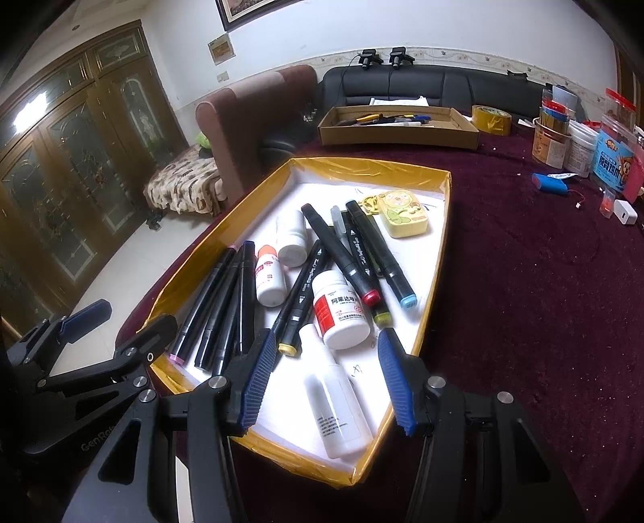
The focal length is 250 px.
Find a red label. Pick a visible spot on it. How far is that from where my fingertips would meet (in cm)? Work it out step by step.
Where the fingertips would meet: at (326, 340), depth ≈ 12.9 cm
Red label: at (340, 309), depth ≈ 16.8 cm
Ahead = object depth − fingertip depth = 16.8 − 12.9 = 3.9 cm
Right of the fingertips ≈ 1.0 cm
Down from the fingertips ≈ -1.1 cm
Total distance = √(ahead² + right² + down²) = √(3.9² + 1.0² + (-1.1)²) = 4.2 cm
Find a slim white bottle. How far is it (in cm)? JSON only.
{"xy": [336, 406], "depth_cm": 12.8}
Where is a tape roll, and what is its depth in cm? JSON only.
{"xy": [491, 118], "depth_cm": 38.8}
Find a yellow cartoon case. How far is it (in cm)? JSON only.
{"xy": [405, 217], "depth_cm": 23.9}
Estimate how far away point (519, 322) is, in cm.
16.0
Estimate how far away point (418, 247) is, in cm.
23.4
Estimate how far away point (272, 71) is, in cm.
119.3
